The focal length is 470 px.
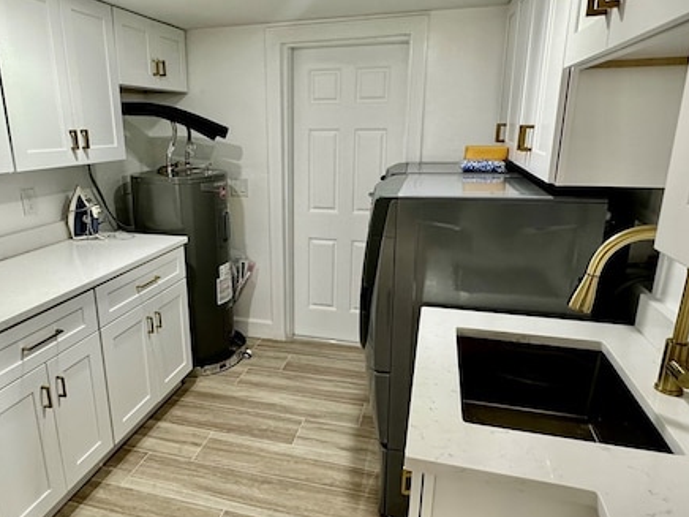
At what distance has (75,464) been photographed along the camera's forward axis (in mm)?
1793

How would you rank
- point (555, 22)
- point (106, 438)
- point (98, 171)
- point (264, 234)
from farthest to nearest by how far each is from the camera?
point (264, 234)
point (98, 171)
point (106, 438)
point (555, 22)

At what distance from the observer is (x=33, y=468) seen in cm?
158

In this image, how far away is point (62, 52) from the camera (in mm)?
2016

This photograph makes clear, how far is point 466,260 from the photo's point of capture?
1639 millimetres

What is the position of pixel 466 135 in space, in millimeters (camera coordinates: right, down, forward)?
(706, -729, 2918)

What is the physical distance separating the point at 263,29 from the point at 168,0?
75 cm

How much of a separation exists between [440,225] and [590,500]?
92cm

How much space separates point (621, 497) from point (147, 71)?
2.83 m

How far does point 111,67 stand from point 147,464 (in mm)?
2001

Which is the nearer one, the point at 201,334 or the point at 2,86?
the point at 2,86

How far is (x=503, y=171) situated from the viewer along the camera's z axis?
2.30 meters

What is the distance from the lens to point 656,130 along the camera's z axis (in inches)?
54.4

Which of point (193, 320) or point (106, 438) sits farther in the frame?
point (193, 320)

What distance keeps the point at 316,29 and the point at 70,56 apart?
1455 millimetres

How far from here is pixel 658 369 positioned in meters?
1.29

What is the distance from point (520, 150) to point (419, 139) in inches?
40.3

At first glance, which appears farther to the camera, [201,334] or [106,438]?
[201,334]

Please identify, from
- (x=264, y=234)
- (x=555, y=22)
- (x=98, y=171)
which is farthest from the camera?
(x=264, y=234)

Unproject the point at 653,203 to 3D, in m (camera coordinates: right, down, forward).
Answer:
(0.97, -0.18, 1.65)

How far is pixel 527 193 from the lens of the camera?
1.68 m

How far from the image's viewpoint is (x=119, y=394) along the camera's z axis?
81.1 inches

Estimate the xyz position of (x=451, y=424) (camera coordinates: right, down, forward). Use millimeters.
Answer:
(224, 359, 1053)
